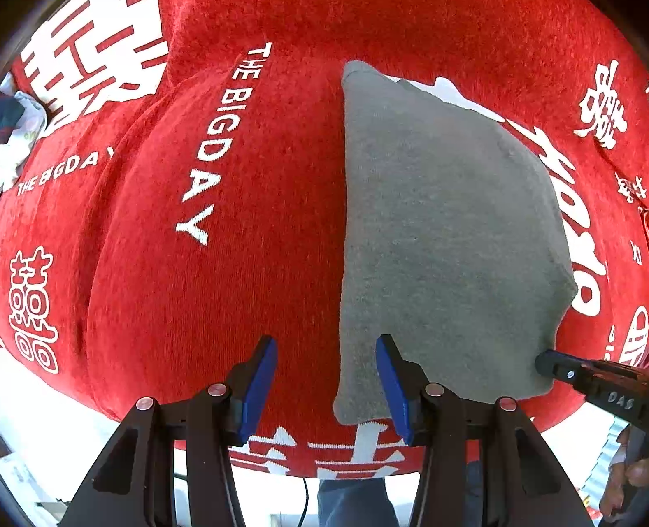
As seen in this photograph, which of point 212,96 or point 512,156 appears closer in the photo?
point 512,156

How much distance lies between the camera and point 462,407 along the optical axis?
0.063m

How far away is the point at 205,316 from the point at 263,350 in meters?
0.092

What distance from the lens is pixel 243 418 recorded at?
0.062 metres

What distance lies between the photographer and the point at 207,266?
0.170 metres

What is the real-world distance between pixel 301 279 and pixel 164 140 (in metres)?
0.208

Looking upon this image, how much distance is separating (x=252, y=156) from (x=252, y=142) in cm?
1.6

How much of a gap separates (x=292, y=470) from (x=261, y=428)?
0.063 metres

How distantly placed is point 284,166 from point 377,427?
0.215 metres

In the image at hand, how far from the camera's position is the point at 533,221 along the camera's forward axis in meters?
0.162

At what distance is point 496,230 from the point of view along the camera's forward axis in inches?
6.01

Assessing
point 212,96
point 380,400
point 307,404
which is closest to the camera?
point 380,400

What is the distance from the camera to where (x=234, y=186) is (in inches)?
7.18

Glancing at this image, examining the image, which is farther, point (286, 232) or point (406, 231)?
point (286, 232)

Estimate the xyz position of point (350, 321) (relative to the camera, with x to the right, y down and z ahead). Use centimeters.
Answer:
(1.5, 3.4, 14.6)

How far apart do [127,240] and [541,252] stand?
35.9 centimetres

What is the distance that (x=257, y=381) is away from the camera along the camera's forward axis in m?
0.080

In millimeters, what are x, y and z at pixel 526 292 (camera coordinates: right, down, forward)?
(155, 20, 149)

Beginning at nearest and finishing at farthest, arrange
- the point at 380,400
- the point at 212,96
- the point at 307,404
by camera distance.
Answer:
the point at 380,400 → the point at 307,404 → the point at 212,96

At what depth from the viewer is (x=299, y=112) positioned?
204 millimetres

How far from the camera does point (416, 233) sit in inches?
5.72

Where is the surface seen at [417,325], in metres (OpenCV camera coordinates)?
(0.054, 0.036, 0.139)

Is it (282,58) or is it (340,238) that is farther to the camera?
(282,58)
